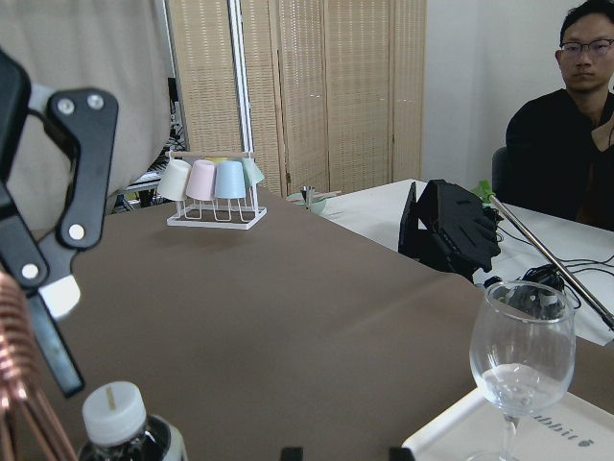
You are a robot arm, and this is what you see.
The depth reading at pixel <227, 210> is 1.19 metres.
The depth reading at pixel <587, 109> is 1.38 metres.
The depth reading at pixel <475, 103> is 2.94 metres.
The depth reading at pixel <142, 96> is 1.78 metres.
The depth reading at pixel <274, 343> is 0.64 metres.
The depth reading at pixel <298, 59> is 1.94 metres.
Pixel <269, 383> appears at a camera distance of 0.56 metres.
